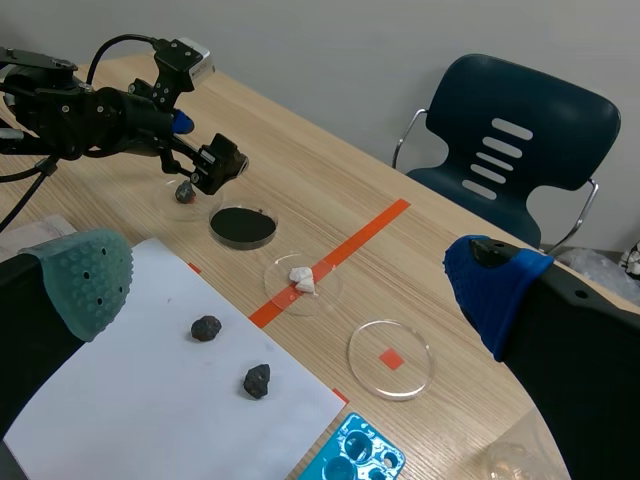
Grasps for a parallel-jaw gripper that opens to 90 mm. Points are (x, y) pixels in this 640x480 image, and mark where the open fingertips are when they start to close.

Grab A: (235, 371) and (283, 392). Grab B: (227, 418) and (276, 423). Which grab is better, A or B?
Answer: A

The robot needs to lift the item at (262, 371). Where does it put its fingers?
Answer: [[233, 381], [279, 384]]

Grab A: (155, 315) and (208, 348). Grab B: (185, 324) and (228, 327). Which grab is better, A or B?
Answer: B

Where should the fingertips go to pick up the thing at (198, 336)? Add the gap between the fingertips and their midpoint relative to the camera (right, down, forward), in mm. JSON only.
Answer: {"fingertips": [[180, 314], [234, 345]], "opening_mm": 68, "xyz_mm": [-123, 94, 402]}

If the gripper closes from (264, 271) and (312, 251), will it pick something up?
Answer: No

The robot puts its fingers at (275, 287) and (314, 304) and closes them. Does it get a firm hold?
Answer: No

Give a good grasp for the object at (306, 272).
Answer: [[280, 278], [323, 287]]

